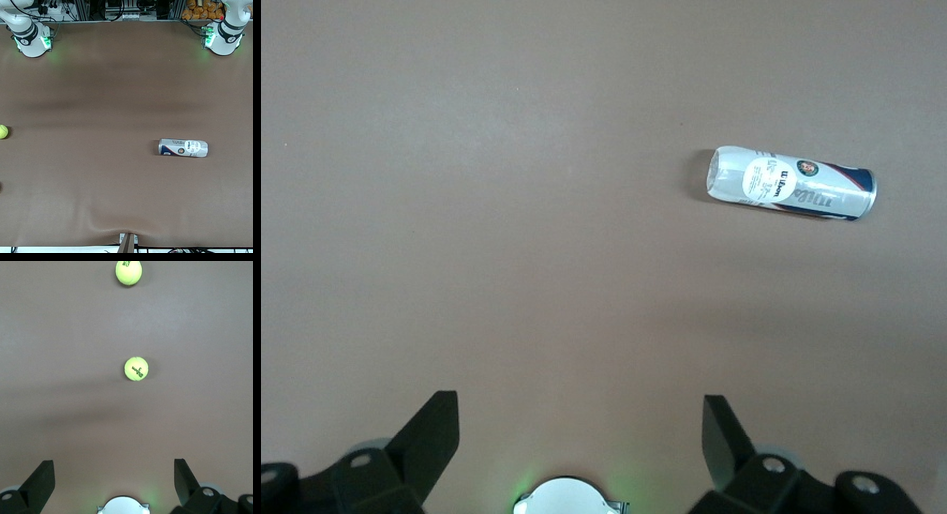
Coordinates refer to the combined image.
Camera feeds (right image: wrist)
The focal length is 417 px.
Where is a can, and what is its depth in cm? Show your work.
Position in the image: (792, 185)
Opposite edges: (787, 210), (796, 158)
Size in pixels = √((796 - 787)² + (210 - 158)²) = 53 px
Real size ≈ 6.9 cm
Distance from the camera = focal length × real size / size in pixels = 417 × 6.9 / 53 = 54.3 cm
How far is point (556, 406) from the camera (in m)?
0.70
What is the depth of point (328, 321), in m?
0.69
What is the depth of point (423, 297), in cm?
67.2
